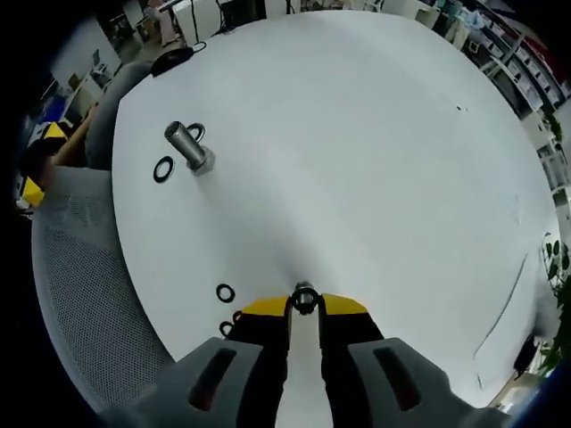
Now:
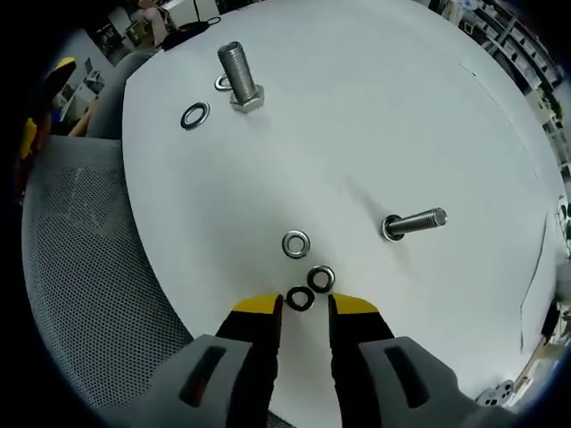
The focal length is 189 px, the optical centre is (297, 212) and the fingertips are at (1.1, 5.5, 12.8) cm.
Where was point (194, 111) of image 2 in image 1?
[163, 165]
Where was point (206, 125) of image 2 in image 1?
[172, 181]
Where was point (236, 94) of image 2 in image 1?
[190, 161]
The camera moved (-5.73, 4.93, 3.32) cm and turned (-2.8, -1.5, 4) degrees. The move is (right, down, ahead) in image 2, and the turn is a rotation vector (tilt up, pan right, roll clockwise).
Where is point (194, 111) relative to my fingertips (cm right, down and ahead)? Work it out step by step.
Same point in image 1: (163, 165)
Lens distortion: too large to triangulate
Estimated depth: about 15.8 cm
Right of the camera: about -11.0 cm
Down from the camera: about -10.8 cm
From the fingertips = (right, down, depth) - fingertips = (-11.0, -10.8, 15.8) - (1.1, 5.5, 12.8) = (-12.1, -16.3, 3.0) cm
Between the fingers? no
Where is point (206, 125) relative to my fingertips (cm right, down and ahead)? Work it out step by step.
Same point in image 1: (172, 181)
Lens distortion: too large to triangulate
Estimated depth: about 15.3 cm
Right of the camera: about -8.8 cm
Down from the camera: about -8.5 cm
From the fingertips = (right, down, depth) - fingertips = (-8.8, -8.5, 15.3) - (1.1, 5.5, 12.8) = (-9.9, -14.0, 2.5) cm
Between the fingers? no
